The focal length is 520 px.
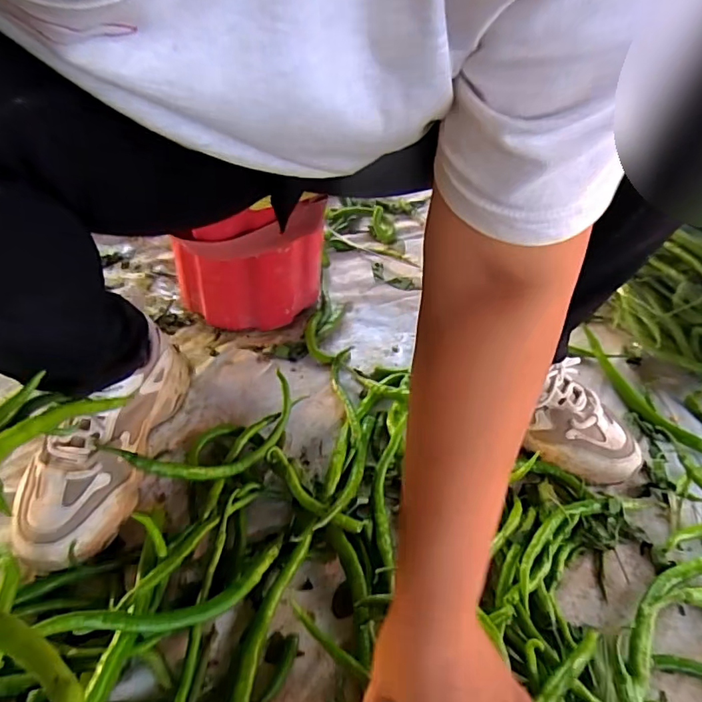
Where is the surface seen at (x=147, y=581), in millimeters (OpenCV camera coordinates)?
(-162, 183, 417)

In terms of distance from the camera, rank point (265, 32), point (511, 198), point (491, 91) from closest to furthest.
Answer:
point (265, 32) < point (491, 91) < point (511, 198)

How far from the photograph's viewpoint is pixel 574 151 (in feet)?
0.754

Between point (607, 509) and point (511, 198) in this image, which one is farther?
point (607, 509)

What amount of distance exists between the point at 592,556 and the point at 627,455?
114 mm

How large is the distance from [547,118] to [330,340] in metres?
0.482

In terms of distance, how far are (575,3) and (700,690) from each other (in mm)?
523

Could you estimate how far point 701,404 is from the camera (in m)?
0.659

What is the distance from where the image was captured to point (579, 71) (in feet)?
0.692

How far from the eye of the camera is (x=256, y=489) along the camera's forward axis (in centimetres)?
50.4

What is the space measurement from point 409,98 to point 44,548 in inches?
17.12

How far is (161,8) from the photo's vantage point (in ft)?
0.613

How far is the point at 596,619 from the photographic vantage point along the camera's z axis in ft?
1.540

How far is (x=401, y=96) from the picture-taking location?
23.7 cm

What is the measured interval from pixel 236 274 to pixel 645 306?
0.521 metres

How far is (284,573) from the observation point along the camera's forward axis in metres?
0.458

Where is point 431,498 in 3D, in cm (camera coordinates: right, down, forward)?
(5.1, 9.2, 32.8)

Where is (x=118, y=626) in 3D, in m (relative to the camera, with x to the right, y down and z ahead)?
(-0.169, 0.200, 0.381)

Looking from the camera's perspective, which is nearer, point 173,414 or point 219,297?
point 173,414

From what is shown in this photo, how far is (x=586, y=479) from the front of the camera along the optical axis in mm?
553

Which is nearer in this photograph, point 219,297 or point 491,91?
point 491,91

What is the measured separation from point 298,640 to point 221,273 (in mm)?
401

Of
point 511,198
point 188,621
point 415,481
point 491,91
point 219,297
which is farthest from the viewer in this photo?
point 219,297
